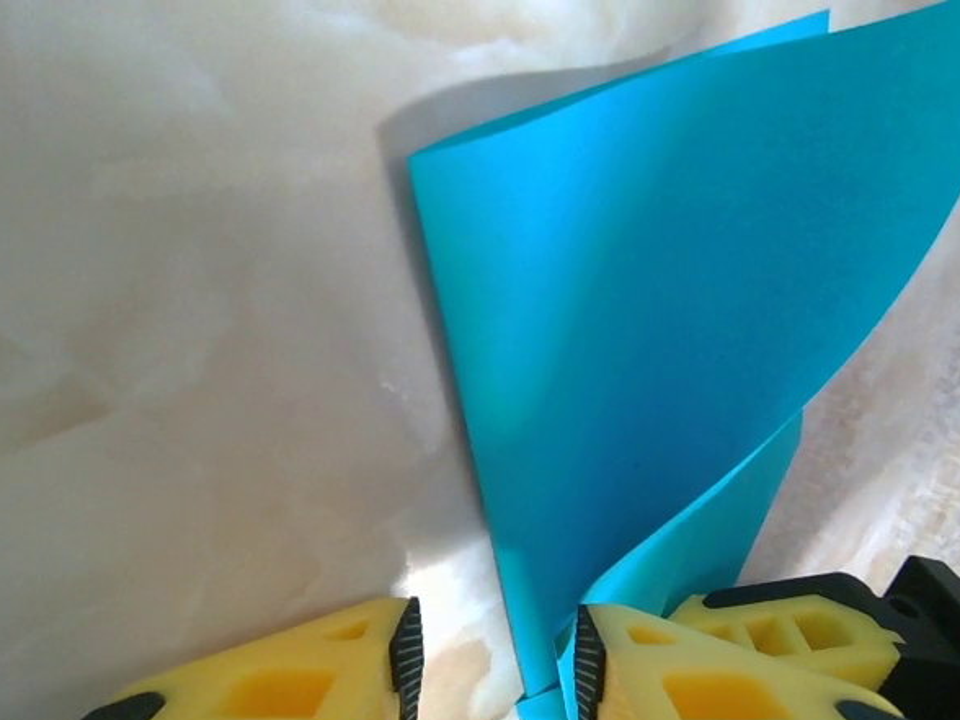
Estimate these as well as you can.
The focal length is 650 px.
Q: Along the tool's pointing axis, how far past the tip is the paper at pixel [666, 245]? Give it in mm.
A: 33 millimetres
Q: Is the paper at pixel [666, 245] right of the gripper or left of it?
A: Right
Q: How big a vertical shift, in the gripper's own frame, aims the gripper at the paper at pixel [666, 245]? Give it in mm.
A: 49 millimetres up
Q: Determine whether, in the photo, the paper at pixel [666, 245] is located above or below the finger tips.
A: Above
